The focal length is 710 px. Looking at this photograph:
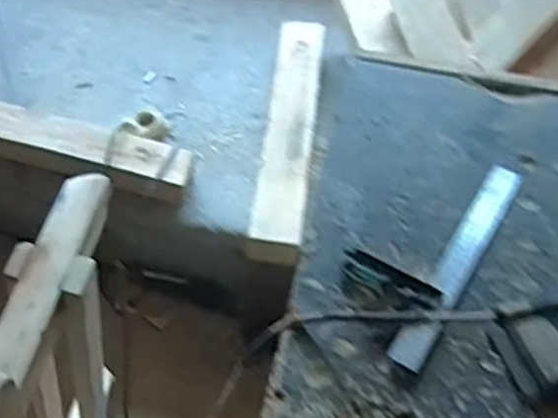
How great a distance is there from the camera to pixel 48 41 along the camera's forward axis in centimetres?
172.0

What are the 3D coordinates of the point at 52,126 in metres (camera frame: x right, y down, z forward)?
(-0.467, -0.173, 1.426)

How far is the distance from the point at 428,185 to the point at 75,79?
1056 millimetres

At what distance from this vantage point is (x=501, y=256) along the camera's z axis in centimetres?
81.1

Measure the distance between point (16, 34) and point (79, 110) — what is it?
1.081ft

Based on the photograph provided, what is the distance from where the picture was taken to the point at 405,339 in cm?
70.6

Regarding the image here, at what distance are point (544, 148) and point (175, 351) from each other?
0.86 meters

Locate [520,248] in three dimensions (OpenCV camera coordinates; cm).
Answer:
(24.0, 4.2, 82.4)

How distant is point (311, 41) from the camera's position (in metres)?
1.68

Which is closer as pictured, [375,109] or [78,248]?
[78,248]

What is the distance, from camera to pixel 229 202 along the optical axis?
1483 mm

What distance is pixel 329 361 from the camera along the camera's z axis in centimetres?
69.5

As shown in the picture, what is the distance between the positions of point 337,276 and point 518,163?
0.29 metres

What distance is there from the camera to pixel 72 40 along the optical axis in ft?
5.73

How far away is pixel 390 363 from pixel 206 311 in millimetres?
882

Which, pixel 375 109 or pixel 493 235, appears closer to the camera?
pixel 493 235

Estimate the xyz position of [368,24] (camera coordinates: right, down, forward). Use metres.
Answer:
(0.184, -0.411, 1.693)

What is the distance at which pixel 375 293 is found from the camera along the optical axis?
2.463 feet

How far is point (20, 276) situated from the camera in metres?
0.79

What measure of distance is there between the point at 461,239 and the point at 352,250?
0.372 ft
